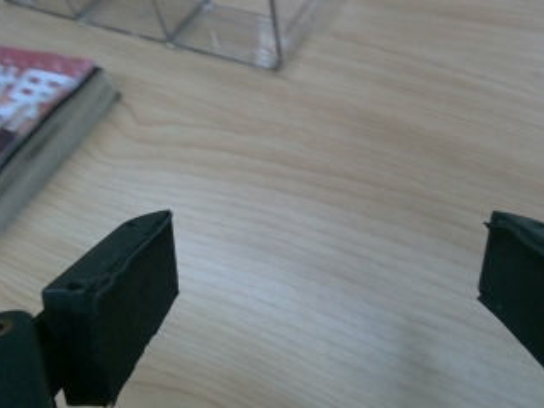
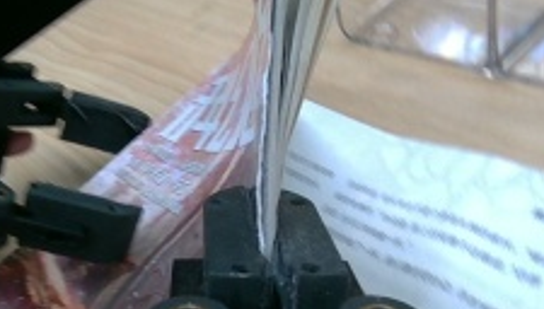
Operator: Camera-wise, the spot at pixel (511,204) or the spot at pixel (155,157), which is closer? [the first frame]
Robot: the spot at pixel (511,204)
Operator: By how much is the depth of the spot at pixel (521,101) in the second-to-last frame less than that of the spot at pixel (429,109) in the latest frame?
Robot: 1.6 inches
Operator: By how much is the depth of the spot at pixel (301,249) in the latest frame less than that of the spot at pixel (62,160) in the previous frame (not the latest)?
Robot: 4.5 inches
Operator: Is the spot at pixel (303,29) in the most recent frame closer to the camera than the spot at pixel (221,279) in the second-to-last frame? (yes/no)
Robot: yes
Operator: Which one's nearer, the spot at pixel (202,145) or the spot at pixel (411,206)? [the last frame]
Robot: the spot at pixel (411,206)
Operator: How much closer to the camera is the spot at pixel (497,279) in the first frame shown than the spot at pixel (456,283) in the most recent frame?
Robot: 2.7 inches
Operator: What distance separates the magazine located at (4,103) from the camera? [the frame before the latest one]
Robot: 8.1 inches
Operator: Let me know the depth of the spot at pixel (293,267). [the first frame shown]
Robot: 6.1 inches
